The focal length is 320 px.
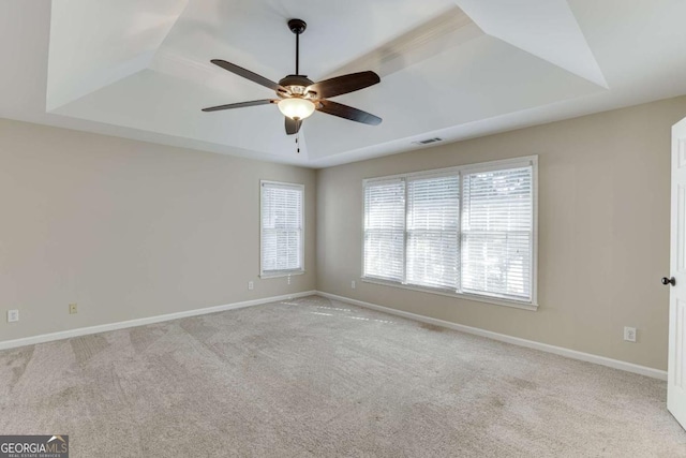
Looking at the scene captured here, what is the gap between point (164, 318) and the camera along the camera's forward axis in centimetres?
460

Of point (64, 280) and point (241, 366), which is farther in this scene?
point (64, 280)

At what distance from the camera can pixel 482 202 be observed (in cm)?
409

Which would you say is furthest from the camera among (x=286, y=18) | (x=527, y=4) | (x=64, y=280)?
(x=64, y=280)

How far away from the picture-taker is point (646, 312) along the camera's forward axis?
9.87ft

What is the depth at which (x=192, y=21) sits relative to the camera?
267 centimetres

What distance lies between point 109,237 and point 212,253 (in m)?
1.35

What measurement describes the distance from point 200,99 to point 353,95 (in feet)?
5.87

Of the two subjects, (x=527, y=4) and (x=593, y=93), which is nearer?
(x=527, y=4)

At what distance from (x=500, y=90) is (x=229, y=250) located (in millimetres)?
4326

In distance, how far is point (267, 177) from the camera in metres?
5.70

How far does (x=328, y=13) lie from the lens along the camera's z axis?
251 cm

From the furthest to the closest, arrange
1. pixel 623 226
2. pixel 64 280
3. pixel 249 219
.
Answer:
pixel 249 219 → pixel 64 280 → pixel 623 226

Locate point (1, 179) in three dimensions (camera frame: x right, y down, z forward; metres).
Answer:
(-3.72, -0.54, 3.53)

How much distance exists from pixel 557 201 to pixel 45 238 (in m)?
5.83

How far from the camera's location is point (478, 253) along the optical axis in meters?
4.11

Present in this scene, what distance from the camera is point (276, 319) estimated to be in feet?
15.5

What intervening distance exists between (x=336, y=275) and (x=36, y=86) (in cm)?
463

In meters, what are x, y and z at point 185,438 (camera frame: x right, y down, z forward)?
(-1.01, 1.35, 2.09)

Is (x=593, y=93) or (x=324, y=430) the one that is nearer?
(x=324, y=430)

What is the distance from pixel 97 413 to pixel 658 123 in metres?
5.24

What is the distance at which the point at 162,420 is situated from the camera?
2.26 meters

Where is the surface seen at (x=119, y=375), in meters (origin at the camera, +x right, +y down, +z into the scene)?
(-2.01, 1.32, 2.91)
